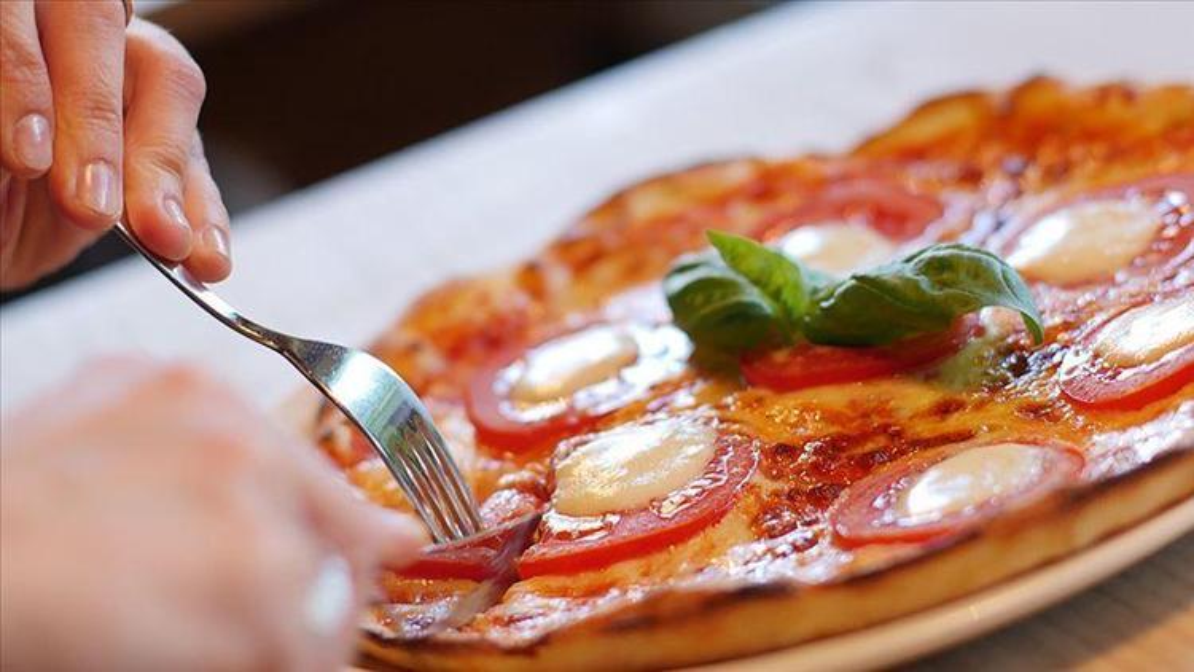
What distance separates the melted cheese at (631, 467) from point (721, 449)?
2.1 centimetres.
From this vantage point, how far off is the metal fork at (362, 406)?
53.2 centimetres.
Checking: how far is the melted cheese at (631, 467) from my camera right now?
53.8 centimetres.
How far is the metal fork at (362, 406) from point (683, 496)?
7.4 centimetres.
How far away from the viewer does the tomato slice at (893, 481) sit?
50.6 centimetres.
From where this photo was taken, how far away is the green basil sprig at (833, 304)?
55.3 centimetres.
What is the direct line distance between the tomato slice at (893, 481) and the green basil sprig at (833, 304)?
6.1 centimetres.
